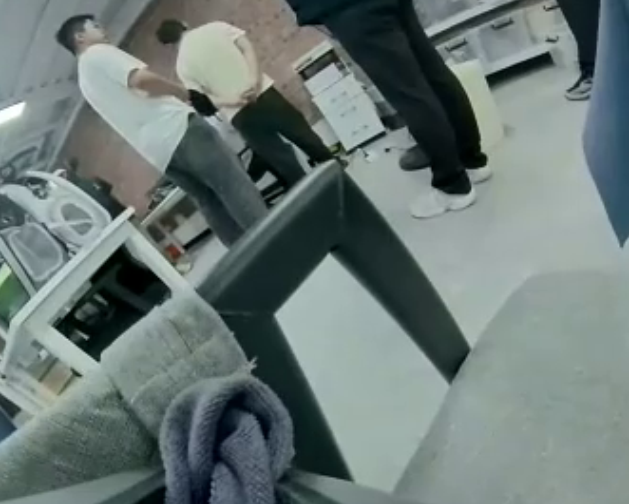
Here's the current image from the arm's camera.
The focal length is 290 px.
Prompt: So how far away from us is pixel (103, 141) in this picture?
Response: Pixel (103, 141) appears at a camera distance of 3.256 metres.

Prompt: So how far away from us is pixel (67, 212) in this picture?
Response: Pixel (67, 212) appears at a camera distance of 0.721 metres.

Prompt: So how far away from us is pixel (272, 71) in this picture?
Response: Pixel (272, 71) appears at a camera distance of 2.865 metres.

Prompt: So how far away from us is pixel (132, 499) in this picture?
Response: Pixel (132, 499) appears at a camera distance of 0.044 metres.

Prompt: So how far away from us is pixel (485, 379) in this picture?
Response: Pixel (485, 379) appears at a camera distance of 0.209 metres.

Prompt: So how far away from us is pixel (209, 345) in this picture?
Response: Pixel (209, 345) appears at a camera distance of 0.107 metres.

